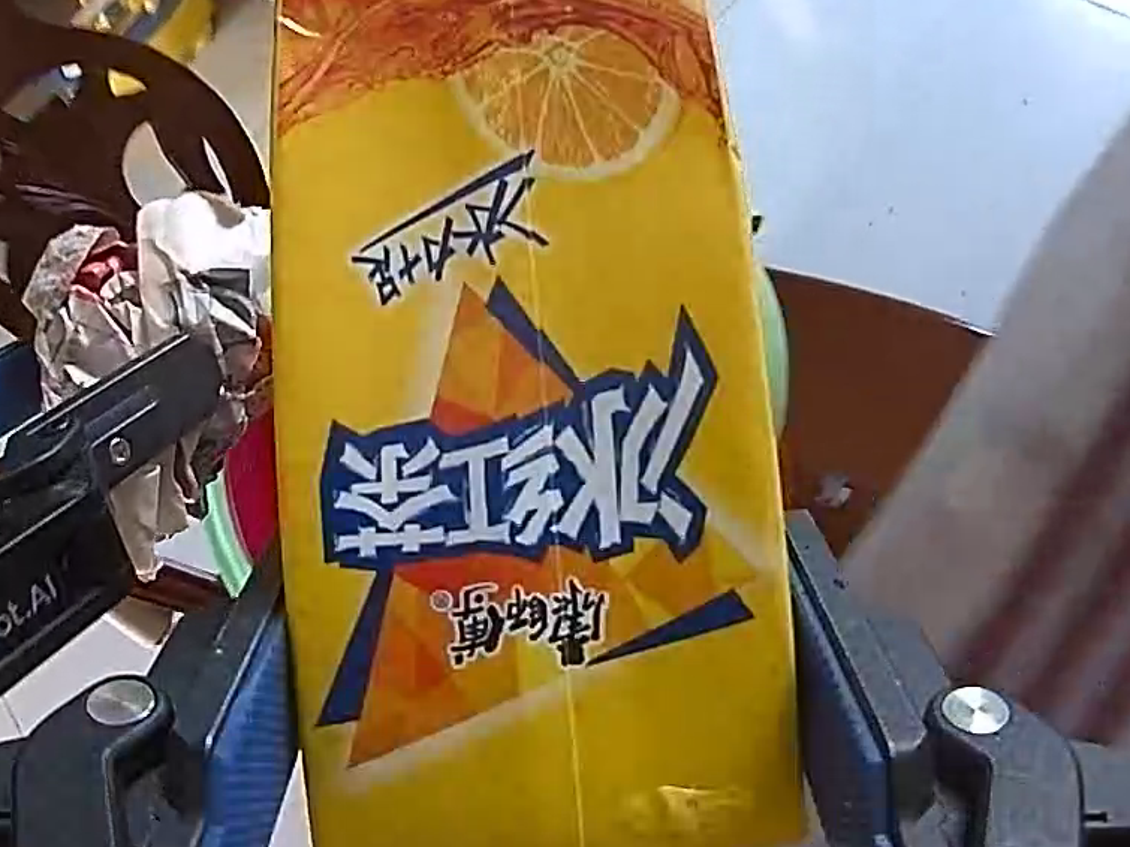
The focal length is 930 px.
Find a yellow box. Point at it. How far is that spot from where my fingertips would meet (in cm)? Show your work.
Where the fingertips would meet: at (547, 543), depth ≈ 12.9 cm
Yellow box: at (533, 548), depth ≈ 9.9 cm
Ahead = object depth - fingertip depth = 9.9 - 12.9 = -3.0 cm
Right of the fingertips ≈ -0.2 cm
Down from the fingertips ≈ -0.8 cm
Distance = √(ahead² + right² + down²) = √((-3.0)² + (-0.2)² + (-0.8)²) = 3.1 cm
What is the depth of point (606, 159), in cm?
11.1
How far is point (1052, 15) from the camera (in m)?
1.054
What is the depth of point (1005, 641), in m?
0.169
